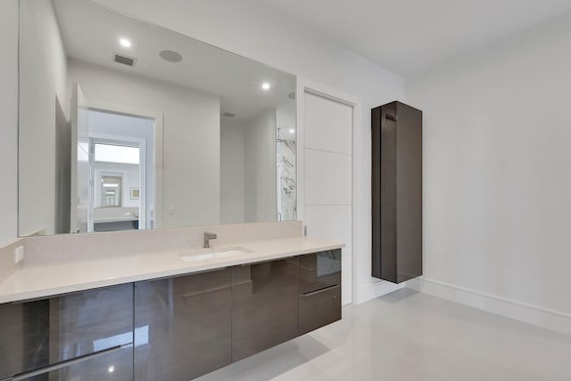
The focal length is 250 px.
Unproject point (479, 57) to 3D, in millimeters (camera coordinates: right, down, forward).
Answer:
(2262, -1552, 2964)

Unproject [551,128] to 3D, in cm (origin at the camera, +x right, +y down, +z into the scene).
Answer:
(259, -60, 245)

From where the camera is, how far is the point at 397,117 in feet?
9.86

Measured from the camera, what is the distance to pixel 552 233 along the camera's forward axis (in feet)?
7.95

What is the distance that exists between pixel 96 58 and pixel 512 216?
12.9 ft

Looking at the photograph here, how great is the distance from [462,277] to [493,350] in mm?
1099

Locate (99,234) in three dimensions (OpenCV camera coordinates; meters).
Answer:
(-1.19, 0.28, 1.61)

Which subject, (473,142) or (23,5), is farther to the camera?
(473,142)

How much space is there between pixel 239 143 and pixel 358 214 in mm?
1697

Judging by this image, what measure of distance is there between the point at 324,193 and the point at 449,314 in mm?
1886

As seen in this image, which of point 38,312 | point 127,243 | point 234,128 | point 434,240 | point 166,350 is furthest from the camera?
point 434,240

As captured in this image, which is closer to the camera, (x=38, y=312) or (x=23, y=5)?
(x=38, y=312)

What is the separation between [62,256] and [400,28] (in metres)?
3.43

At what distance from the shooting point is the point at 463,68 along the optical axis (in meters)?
3.10

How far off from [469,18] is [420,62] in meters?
0.78

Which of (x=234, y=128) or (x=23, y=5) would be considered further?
(x=234, y=128)

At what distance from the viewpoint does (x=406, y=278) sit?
10.1ft

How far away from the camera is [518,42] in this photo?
2682mm

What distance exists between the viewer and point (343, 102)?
2952mm

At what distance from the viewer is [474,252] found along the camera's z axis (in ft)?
9.65

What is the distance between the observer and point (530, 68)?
2.61 metres

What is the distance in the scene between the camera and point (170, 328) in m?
1.26

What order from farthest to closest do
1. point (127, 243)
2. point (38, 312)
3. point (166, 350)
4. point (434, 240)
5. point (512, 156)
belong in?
point (434, 240)
point (512, 156)
point (127, 243)
point (166, 350)
point (38, 312)
